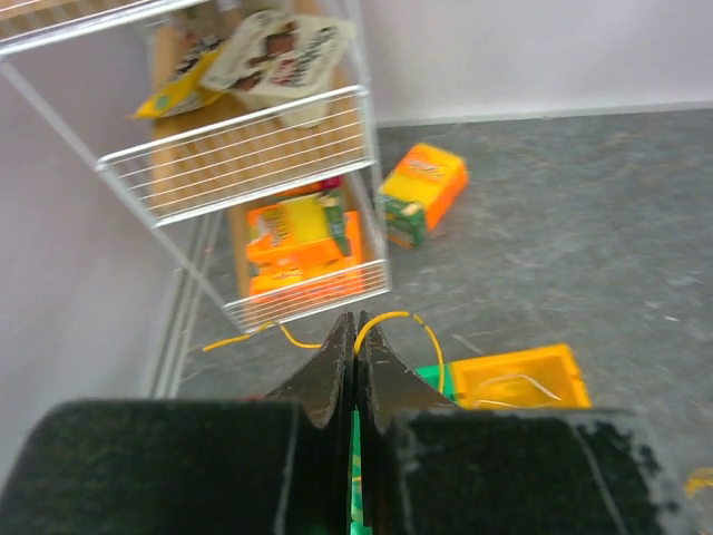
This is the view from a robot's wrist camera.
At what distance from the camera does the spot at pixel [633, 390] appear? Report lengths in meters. 0.475 meters or so.
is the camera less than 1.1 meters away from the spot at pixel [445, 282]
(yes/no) Yes.
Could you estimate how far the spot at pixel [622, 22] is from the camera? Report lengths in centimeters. 59.2 centimeters, roughly.
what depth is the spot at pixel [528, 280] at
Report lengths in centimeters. Roughly 55.7 centimeters.
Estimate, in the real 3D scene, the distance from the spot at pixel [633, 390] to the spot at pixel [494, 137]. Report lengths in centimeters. 41.0 centimeters or so.
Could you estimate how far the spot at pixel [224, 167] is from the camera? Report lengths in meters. Maybe 0.370 meters.
